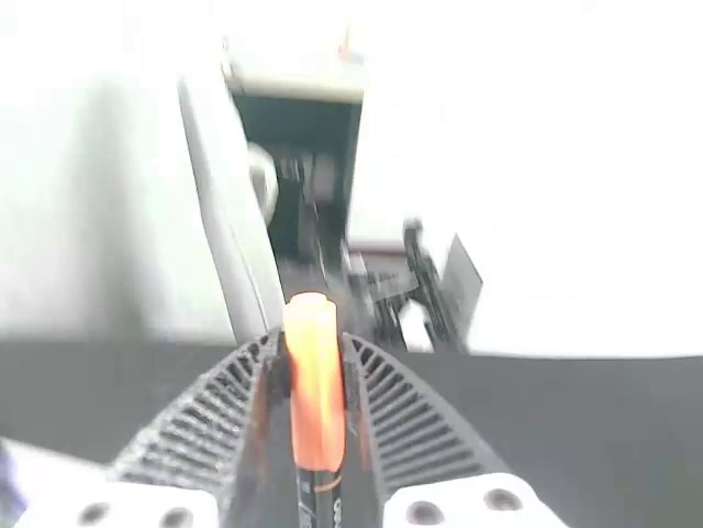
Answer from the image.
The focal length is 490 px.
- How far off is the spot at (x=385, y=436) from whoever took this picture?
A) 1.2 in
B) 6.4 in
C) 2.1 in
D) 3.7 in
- D
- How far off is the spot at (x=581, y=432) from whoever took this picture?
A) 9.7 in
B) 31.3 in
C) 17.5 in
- C
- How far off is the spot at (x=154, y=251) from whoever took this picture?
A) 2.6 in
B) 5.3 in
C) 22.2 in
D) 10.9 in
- C
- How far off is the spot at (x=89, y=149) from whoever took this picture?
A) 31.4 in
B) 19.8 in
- B
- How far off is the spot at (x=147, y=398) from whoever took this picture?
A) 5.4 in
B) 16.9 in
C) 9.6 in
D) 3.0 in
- B
